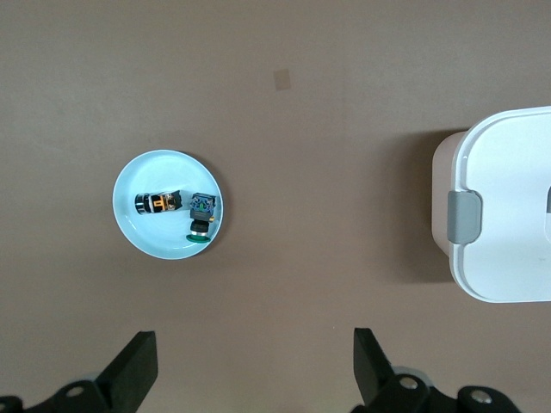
> Need depth of point (467, 94) from the camera. [cm] A rough figure will do. Use a full sentence.
From the lens, point (467, 94) is about 51 cm away.
> Distance from camera: which is greater, the orange switch at (157, 202) or the white lidded box at (508, 227)? Use a full sentence.
Depth comparison of the orange switch at (157, 202) and the white lidded box at (508, 227): the farther is the orange switch.
> How much further away from here is the light blue plate at (142, 237) than point (523, 120)? [cm] A rough figure will do. Use a full sentence.
The difference in camera distance, the light blue plate at (142, 237) minus point (523, 120), is 20 cm.
> How far back from the lens is point (388, 70)? [cm] A rough figure will do. Use a full sentence.
From the viewpoint of this photo, point (388, 70) is 50 cm away.
> Straight-line distance, the orange switch at (157, 202) to point (523, 120)? [cm] A rough figure will do. Use a full sentence.
In the real scene, the orange switch at (157, 202) and point (523, 120) are separated by 50 cm, point to point.
> So how much further back is point (35, 365) than point (295, 48), then? [cm] A rough figure will do. Use a full sentence.
Subtracting the depth of point (295, 48) from that of point (35, 365) gives 14 cm.
> Say the depth of the green-capped switch at (200, 220). [cm] A rough figure will do. Use a full sentence.
Seen from the camera, the green-capped switch at (200, 220) lies at a depth of 54 cm.
> Estimate how far from the lens point (73, 64) is. [cm] A rough figure will do. Use a full sentence.
From the viewpoint of this photo, point (73, 64) is 52 cm away.
